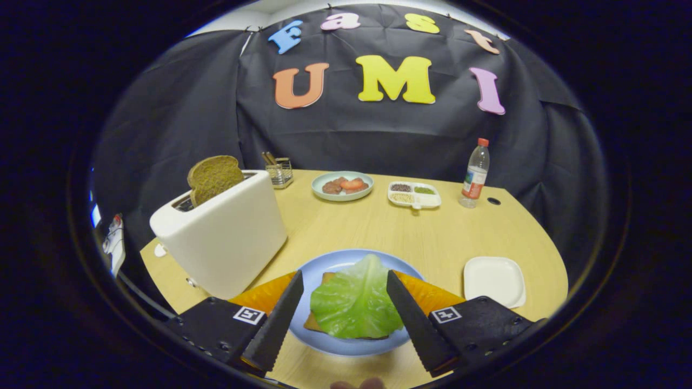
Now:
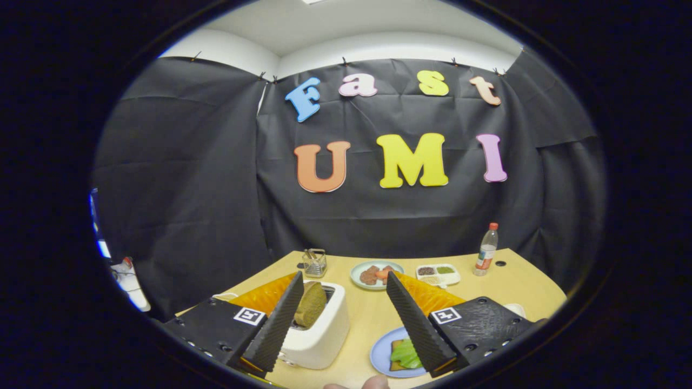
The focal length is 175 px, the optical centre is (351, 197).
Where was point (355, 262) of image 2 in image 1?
[323, 173]
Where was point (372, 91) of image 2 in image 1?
[355, 24]
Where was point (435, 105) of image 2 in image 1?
[423, 38]
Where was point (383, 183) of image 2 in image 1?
[361, 96]
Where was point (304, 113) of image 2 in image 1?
[285, 47]
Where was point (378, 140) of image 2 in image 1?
[358, 60]
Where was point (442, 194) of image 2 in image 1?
[428, 113]
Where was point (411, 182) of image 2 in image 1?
[392, 97]
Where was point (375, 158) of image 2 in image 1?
[354, 74]
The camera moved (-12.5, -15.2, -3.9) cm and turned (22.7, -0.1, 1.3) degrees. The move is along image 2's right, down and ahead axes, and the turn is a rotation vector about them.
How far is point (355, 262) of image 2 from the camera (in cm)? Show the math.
Match in image 1: (323, 173)
Lens distortion: too large to triangulate
Depth by eye ≈ 74.7 cm
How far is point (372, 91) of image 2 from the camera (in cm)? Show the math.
Match in image 1: (355, 24)
Lens distortion: too large to triangulate
Depth by eye ≈ 85.5 cm
